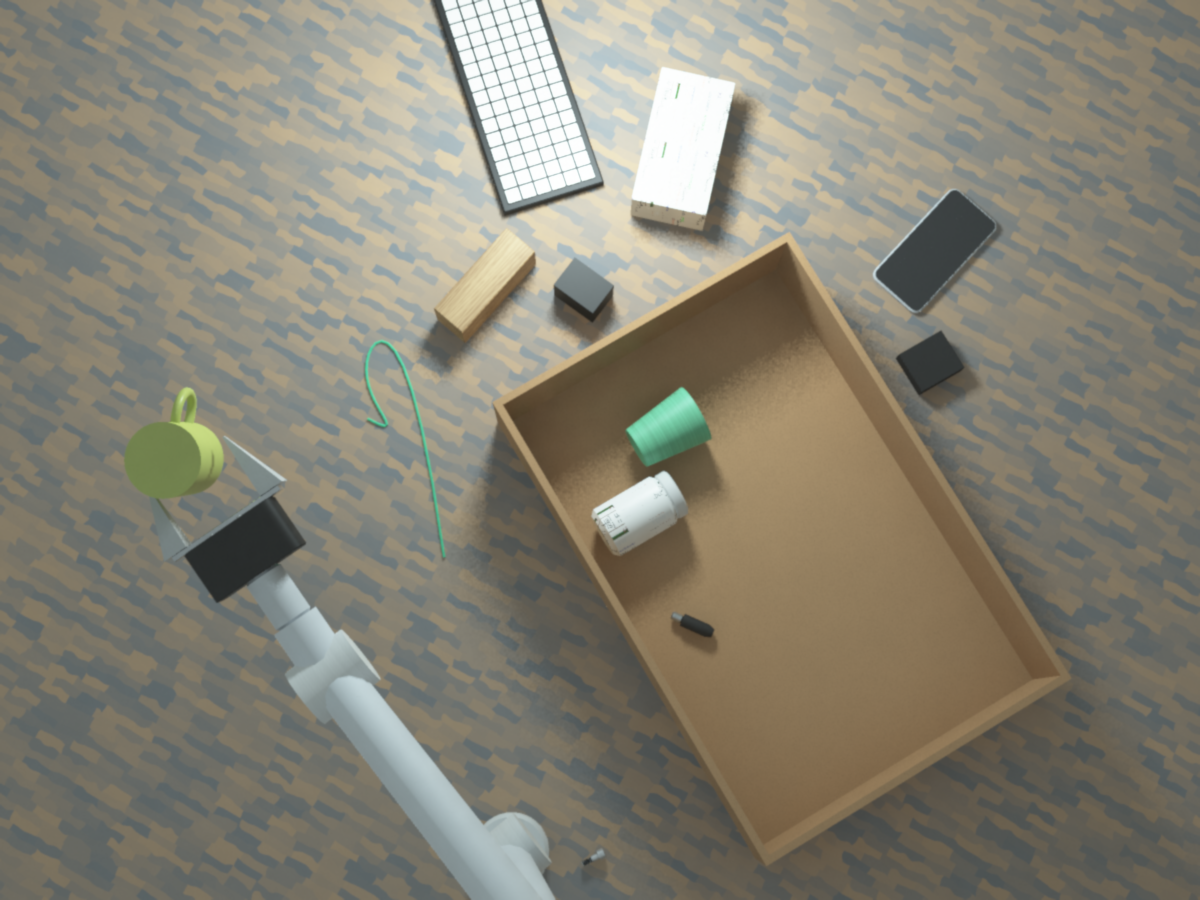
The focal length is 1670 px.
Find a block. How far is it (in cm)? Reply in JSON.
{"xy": [583, 290], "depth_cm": 200.8}
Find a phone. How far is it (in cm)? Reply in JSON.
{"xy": [934, 251], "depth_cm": 206.3}
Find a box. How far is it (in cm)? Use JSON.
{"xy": [929, 362], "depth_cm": 202.4}
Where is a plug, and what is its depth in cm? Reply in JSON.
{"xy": [693, 624], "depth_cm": 197.0}
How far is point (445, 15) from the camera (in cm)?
210.3
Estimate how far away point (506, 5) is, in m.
2.106
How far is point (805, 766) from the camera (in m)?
1.959
